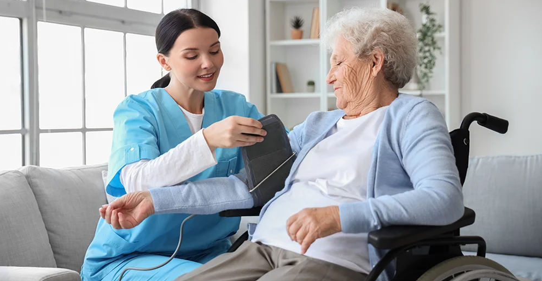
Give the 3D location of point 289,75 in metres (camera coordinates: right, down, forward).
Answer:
(0.14, -0.49, 4.35)

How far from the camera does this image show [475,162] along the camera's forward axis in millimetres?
2571

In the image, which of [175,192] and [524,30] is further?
[524,30]

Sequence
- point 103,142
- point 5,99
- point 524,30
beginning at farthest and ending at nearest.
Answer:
point 524,30 > point 103,142 > point 5,99

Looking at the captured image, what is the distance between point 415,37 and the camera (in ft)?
5.48

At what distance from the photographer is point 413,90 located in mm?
3899

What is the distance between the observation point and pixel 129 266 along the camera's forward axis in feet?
5.72

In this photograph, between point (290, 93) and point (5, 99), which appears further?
point (290, 93)

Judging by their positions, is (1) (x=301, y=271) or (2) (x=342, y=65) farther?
(2) (x=342, y=65)

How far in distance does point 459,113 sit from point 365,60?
257 cm

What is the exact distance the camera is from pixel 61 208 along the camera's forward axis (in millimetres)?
2209

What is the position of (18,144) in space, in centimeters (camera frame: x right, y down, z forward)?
(-120, 2, 274)

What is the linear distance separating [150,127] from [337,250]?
696mm

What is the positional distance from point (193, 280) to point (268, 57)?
9.58 ft

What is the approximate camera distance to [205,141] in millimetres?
1590

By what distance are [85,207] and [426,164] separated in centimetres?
149

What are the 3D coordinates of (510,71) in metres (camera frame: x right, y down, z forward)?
(1.63, -0.47, 3.92)

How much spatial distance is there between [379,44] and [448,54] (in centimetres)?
237

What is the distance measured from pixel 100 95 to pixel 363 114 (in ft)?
6.55

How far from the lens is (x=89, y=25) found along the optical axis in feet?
10.2

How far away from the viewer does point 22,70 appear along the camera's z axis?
270 centimetres

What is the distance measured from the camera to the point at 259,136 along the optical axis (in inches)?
64.2

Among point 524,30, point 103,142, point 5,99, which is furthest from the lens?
point 524,30
